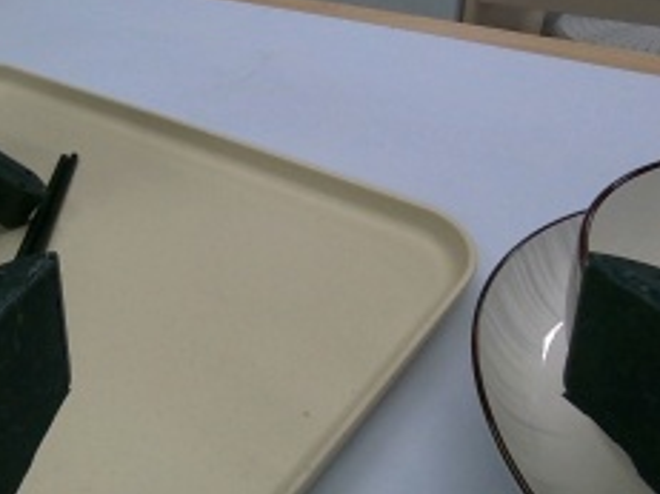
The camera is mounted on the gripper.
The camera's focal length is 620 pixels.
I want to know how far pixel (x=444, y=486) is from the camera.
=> 17.5 centimetres.
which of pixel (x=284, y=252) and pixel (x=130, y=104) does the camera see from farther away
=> Pixel (x=130, y=104).
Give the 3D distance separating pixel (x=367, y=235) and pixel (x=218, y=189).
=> 7.8 centimetres.
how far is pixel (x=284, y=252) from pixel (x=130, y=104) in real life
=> 16.0 centimetres.
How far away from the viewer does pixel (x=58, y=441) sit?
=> 18.1 centimetres.
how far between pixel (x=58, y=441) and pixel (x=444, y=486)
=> 11.4 centimetres.
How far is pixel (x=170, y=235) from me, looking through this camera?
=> 26.5 centimetres.
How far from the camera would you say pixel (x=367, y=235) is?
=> 26.4 centimetres.
